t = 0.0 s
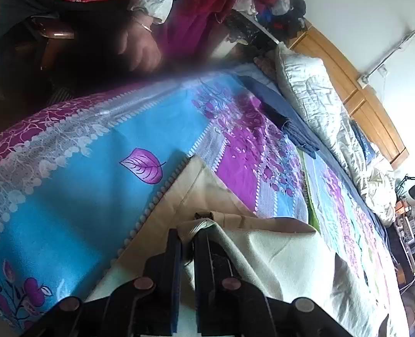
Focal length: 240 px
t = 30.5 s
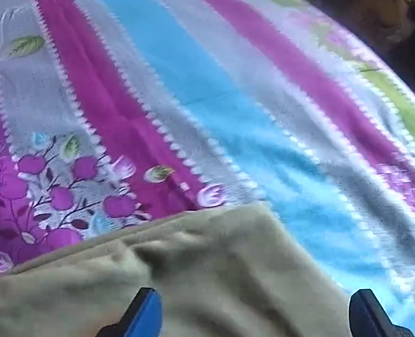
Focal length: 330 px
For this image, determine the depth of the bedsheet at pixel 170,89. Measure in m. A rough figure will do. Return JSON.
{"result_m": 0.25}

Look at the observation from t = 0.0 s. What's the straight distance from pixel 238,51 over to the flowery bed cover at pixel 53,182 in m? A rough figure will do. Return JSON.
{"result_m": 1.19}

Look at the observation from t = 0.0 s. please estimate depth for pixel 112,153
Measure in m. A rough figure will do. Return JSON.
{"result_m": 0.19}

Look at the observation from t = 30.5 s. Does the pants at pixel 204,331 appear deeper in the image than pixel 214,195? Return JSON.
{"result": false}

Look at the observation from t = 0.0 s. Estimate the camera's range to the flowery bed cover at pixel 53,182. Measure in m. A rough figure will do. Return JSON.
{"result_m": 0.14}

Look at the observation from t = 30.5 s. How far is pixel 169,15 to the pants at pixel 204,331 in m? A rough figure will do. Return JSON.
{"result_m": 0.31}

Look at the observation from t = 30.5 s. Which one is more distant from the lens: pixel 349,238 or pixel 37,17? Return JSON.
{"result": "pixel 37,17"}

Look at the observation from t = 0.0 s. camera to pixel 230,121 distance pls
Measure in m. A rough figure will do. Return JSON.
{"result_m": 0.44}

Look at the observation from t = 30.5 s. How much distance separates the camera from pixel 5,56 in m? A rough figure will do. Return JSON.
{"result_m": 0.23}

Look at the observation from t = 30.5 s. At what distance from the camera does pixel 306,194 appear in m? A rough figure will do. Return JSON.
{"result_m": 0.22}

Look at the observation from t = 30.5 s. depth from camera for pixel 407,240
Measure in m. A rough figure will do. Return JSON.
{"result_m": 0.22}

